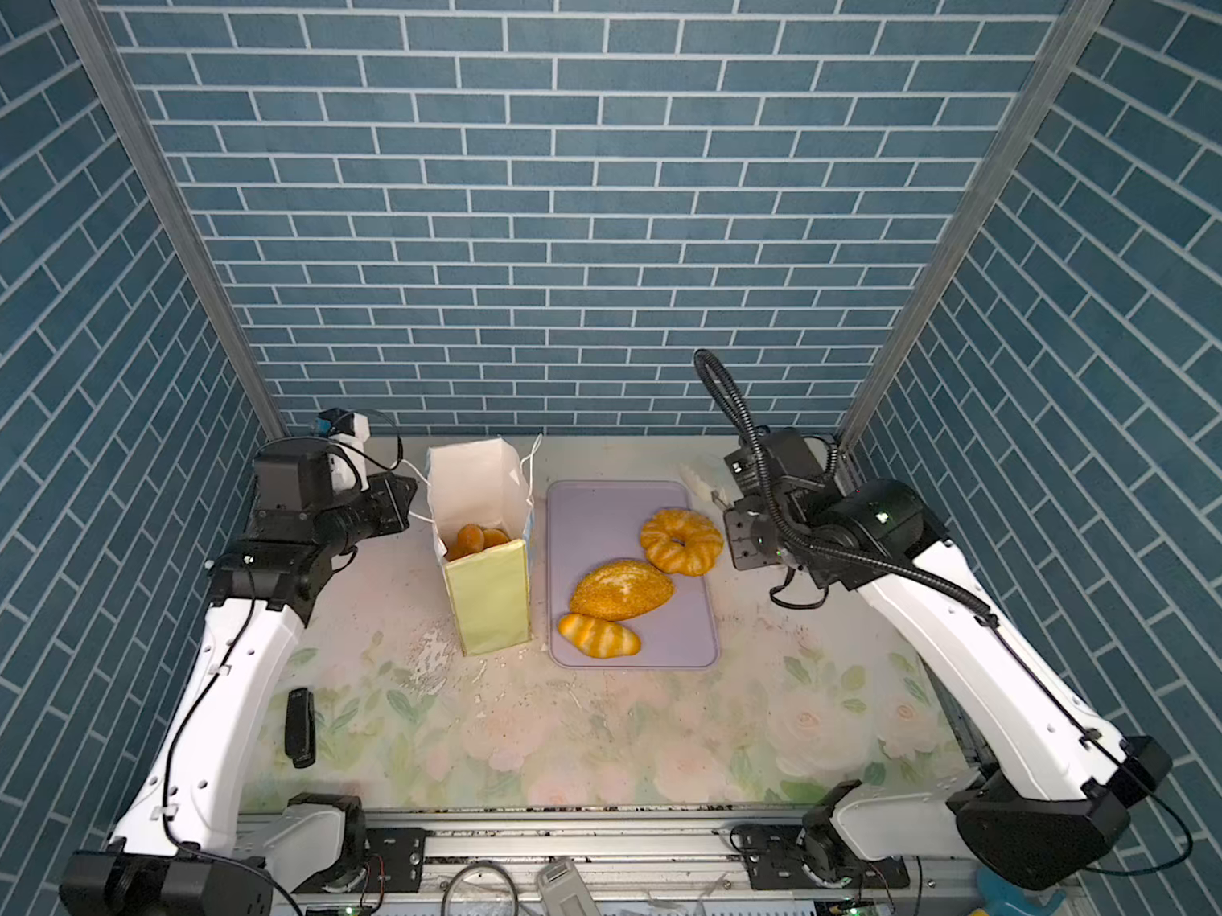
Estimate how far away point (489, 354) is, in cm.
112.6
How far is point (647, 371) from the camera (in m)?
1.16
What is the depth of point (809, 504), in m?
0.51
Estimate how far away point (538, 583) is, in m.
1.02
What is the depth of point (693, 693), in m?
0.90
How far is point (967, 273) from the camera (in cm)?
94.0
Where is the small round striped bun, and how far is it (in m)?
(477, 537), 0.982 m
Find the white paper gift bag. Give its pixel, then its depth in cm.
(473, 482), 88.6 cm
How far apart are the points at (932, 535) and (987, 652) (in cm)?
8.9
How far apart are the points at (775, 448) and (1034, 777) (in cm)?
28.8
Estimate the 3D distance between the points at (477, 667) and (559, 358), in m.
0.59
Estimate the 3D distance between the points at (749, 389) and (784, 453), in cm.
73.5
